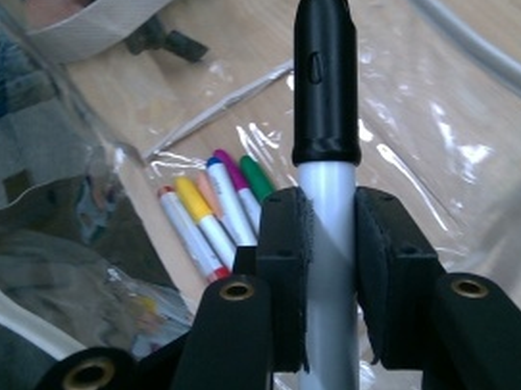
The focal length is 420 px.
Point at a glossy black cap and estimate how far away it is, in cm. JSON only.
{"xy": [327, 143], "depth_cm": 10.7}
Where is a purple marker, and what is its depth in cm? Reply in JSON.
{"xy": [250, 206], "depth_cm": 33.6}
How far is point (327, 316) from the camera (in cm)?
9.6
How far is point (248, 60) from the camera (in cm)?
41.3
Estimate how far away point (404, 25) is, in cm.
41.1
